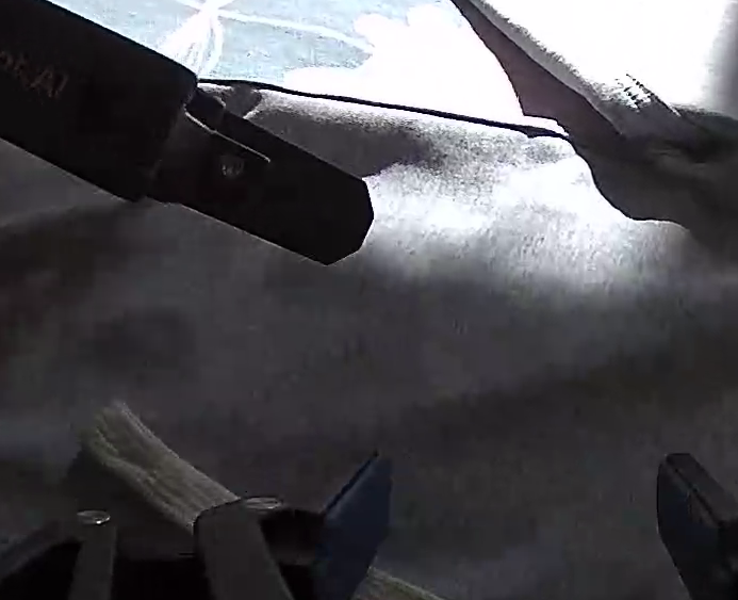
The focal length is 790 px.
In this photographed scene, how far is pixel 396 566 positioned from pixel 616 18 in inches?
10.05

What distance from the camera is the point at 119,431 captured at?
0.639 ft

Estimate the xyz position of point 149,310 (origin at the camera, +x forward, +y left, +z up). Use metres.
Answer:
(0.219, 0.063, -0.003)

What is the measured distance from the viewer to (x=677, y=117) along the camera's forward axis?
0.745 feet

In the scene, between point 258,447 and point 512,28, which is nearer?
point 258,447

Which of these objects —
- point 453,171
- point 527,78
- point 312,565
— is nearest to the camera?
point 312,565

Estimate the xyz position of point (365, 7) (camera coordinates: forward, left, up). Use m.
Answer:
(0.336, 0.005, 0.129)

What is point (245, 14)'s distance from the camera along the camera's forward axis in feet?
1.117

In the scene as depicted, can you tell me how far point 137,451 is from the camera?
19.0cm

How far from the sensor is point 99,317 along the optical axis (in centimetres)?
22.1

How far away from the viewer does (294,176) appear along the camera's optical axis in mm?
154

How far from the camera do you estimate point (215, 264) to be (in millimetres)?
229

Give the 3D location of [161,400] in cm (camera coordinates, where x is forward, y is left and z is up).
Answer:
(19.9, 5.4, -2.5)

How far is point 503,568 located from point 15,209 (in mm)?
204

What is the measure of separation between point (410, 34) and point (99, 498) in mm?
224

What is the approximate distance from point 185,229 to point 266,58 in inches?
4.17

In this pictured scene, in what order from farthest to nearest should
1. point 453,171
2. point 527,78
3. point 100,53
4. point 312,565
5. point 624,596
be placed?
point 527,78
point 453,171
point 624,596
point 100,53
point 312,565

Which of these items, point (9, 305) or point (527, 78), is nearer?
point (9, 305)

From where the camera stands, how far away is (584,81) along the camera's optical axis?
0.251 meters

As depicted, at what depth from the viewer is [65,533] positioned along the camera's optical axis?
87mm

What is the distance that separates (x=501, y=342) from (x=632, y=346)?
3.3 centimetres

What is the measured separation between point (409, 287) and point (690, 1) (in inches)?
8.73
